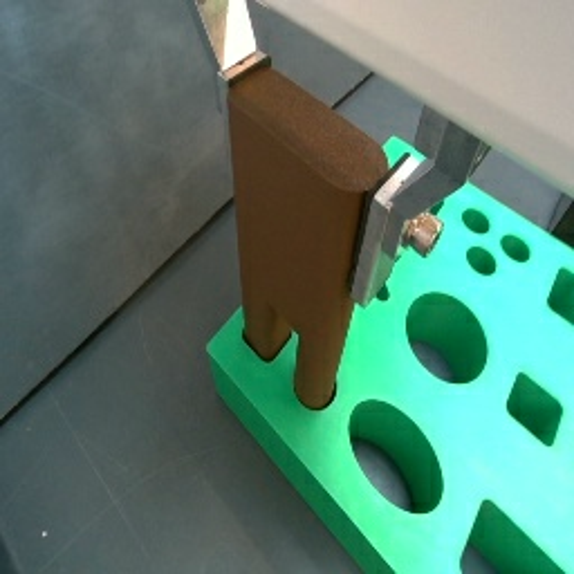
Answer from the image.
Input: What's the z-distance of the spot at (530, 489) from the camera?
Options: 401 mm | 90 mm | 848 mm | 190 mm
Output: 190 mm
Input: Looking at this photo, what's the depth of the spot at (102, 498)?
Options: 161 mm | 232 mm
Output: 232 mm
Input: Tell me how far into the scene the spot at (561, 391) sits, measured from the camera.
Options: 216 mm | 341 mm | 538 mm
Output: 216 mm
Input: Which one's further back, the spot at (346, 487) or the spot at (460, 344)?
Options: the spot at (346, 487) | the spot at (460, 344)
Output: the spot at (460, 344)
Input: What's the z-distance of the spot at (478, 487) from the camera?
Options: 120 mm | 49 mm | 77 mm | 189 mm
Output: 189 mm
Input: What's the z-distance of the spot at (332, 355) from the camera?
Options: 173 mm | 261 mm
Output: 173 mm
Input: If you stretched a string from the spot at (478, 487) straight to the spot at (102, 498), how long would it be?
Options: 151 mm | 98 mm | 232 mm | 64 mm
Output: 232 mm
